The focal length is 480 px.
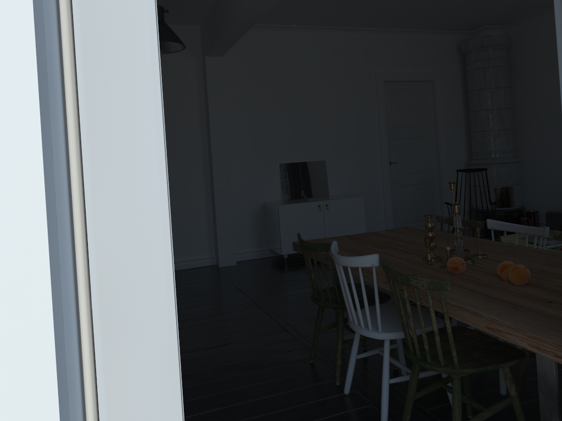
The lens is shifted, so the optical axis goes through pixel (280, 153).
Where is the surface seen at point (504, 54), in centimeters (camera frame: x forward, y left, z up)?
(719, -332, 147)

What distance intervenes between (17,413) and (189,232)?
6.13 metres

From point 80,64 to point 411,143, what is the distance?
293 inches

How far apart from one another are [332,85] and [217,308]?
12.2ft

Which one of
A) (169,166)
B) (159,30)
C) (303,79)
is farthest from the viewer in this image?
(303,79)

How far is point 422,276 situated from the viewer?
91.3 inches

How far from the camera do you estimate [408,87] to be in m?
7.41

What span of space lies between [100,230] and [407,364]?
3.11 metres

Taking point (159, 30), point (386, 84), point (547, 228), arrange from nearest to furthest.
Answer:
point (547, 228)
point (159, 30)
point (386, 84)

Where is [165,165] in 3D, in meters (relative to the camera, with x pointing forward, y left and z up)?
(0.29, 0.07, -0.01)

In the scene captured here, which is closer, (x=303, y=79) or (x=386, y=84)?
(x=303, y=79)

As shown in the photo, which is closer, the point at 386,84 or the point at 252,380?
the point at 252,380

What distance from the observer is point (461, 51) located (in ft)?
24.7

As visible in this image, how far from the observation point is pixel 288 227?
6.00m

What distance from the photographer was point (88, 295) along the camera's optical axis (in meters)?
0.31

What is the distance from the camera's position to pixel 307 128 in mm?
6740

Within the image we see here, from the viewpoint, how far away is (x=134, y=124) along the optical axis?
289mm

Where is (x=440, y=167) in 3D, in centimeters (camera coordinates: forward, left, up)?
(749, -247, -23)

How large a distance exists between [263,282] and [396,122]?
135 inches

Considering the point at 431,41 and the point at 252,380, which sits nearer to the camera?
the point at 252,380

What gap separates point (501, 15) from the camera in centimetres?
679

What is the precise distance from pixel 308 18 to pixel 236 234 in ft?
9.74

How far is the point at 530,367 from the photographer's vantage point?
9.28ft
